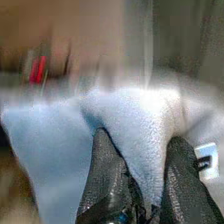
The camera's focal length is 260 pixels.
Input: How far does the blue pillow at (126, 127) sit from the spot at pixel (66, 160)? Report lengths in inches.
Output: 2.1 in
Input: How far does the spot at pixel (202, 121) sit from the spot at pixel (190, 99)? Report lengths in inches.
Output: 0.6 in
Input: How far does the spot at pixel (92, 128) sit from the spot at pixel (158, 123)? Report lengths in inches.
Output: 1.6 in
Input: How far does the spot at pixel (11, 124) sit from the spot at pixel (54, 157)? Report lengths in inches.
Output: 1.2 in
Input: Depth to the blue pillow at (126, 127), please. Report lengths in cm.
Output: 7.4 cm
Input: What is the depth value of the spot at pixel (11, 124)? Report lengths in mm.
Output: 130 mm
